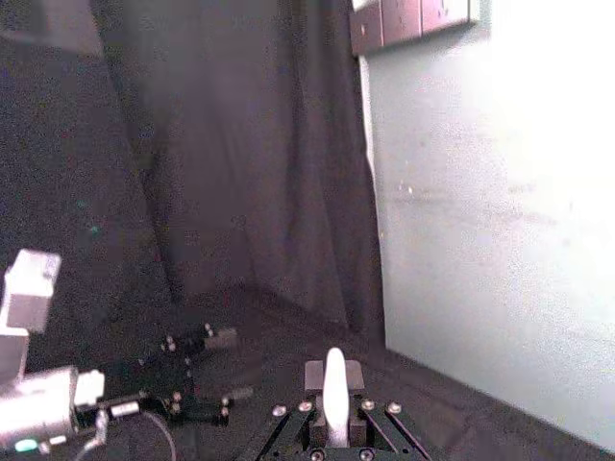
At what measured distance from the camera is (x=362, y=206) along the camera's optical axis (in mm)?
878

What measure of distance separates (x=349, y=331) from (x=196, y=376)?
24.5cm

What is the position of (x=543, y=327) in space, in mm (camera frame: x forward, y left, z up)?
(680, -428, -176)

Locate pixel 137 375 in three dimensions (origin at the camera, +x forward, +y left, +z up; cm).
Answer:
(35.5, 16.0, -13.6)

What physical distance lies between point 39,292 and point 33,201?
499 millimetres

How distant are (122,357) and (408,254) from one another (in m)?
0.619

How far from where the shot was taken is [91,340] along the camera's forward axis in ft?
2.287

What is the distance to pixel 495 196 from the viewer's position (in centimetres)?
68.9

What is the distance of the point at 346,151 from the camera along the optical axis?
856mm

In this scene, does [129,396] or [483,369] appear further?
[483,369]

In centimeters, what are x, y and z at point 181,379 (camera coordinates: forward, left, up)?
(35.5, 11.9, -14.1)

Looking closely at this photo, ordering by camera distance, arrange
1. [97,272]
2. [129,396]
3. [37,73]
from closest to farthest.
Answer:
[129,396] < [37,73] < [97,272]

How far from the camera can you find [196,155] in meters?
0.776

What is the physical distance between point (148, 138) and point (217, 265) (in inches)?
12.21

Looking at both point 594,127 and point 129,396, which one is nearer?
point 129,396

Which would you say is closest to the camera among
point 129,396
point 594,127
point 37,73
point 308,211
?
point 129,396

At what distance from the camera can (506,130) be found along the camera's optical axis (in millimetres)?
645

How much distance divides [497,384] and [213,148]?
0.768 meters

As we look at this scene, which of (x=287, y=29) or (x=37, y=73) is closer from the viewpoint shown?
(x=37, y=73)

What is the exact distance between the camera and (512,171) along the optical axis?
2.150ft

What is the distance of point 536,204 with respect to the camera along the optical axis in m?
0.638

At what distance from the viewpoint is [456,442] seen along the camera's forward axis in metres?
0.388

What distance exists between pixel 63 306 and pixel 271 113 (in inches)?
21.90
